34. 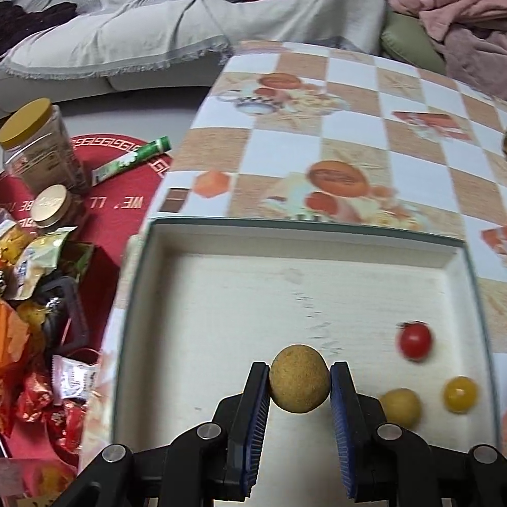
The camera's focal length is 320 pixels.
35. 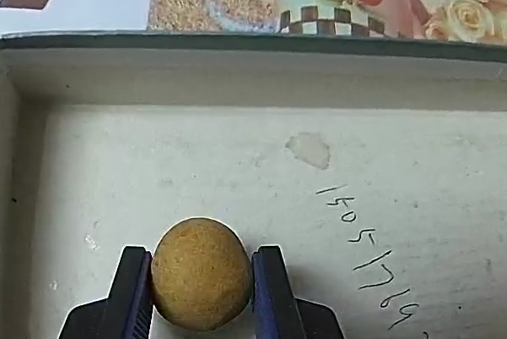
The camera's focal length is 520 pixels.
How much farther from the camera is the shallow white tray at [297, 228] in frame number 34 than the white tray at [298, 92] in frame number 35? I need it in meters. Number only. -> 0.037
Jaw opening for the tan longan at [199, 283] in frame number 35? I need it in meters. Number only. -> 0.022
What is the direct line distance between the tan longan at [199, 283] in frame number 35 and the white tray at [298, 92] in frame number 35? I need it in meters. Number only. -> 0.069
